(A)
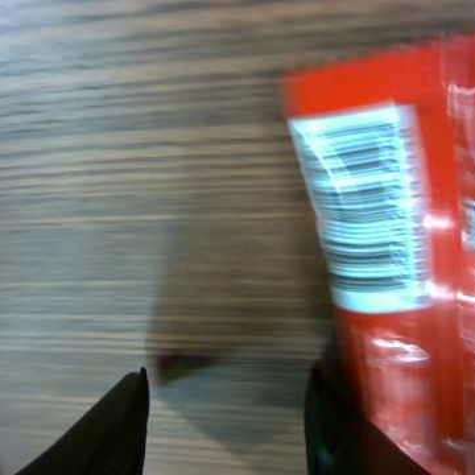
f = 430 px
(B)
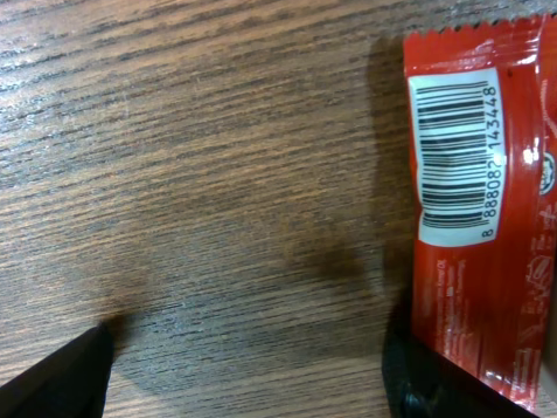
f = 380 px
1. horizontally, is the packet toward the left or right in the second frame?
Right.
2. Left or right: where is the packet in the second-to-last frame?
Right.
